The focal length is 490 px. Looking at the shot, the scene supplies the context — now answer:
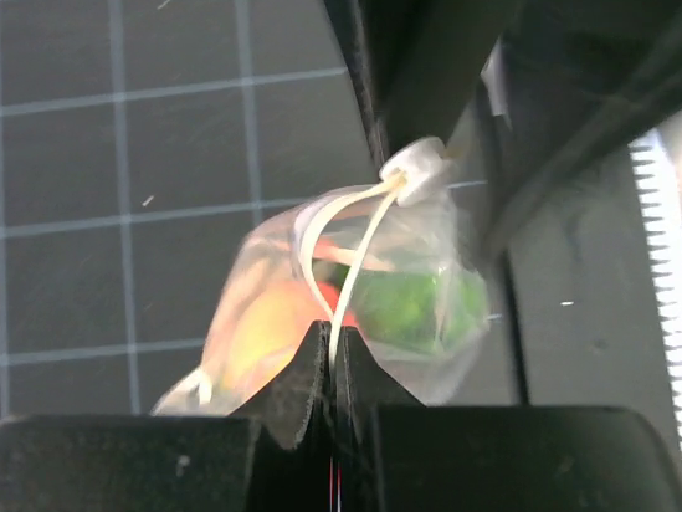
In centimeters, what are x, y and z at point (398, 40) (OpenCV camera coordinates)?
(1.1, -4.3, 9.8)

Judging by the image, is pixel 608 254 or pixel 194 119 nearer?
pixel 608 254

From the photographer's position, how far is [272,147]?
1.306ft

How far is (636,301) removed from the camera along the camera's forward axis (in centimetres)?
36.2

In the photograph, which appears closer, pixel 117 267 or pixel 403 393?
pixel 403 393

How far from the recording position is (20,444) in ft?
0.106

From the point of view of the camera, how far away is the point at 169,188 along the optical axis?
1.309 feet

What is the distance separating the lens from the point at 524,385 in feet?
1.192

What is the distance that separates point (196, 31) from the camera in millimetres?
415

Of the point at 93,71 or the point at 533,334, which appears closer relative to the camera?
the point at 533,334

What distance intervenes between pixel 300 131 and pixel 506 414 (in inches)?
15.10

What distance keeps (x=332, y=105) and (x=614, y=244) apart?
24.6 cm

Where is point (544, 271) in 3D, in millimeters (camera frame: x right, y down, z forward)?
(155, 12, 369)

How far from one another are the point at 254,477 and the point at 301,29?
1.403 ft

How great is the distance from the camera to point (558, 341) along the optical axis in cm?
36.2

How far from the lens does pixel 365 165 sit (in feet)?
1.286

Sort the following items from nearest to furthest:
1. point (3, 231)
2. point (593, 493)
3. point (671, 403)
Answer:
point (593, 493) < point (671, 403) < point (3, 231)

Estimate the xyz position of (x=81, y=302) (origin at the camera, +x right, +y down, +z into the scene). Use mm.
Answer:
(-209, 38, 391)

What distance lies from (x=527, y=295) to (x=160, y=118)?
0.326 metres

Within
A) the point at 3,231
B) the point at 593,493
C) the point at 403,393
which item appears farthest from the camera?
the point at 3,231

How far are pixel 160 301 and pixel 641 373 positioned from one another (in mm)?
372

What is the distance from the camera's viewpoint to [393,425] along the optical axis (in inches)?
1.39

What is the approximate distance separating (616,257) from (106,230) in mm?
403
